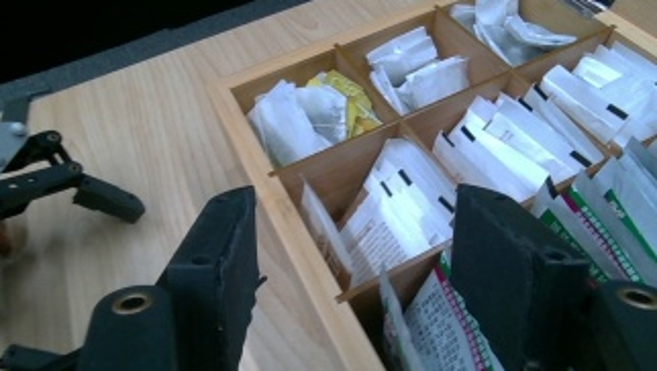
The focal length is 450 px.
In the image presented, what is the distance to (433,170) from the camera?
207 mm

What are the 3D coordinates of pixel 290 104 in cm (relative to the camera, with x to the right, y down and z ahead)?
(-2.0, -4.2, 23.3)

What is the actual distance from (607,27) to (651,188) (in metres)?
0.121

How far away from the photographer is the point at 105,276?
0.269 metres

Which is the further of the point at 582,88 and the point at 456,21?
the point at 456,21

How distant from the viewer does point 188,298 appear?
0.231 feet

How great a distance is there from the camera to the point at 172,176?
12.23 inches

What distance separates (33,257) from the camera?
0.920ft

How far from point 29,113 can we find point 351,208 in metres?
0.299

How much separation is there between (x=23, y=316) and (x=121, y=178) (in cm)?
10.6

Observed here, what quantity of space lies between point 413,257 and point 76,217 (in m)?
0.236

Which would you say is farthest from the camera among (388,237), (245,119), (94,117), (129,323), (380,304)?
(94,117)

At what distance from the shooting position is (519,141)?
0.713ft

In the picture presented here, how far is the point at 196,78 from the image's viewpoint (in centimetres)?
36.9

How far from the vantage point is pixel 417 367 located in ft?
0.482

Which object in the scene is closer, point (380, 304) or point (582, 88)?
point (380, 304)

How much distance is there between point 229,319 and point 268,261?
19.3 cm

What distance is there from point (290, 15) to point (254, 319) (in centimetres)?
28.4

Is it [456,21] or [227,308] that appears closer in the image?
[227,308]

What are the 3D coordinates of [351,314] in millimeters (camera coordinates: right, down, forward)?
(9, 49, 167)

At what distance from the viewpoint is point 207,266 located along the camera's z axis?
70mm

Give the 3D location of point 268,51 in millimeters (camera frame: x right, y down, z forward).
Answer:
(-52, -115, 381)

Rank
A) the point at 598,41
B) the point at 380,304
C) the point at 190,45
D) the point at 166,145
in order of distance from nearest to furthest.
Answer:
the point at 380,304 → the point at 598,41 → the point at 166,145 → the point at 190,45
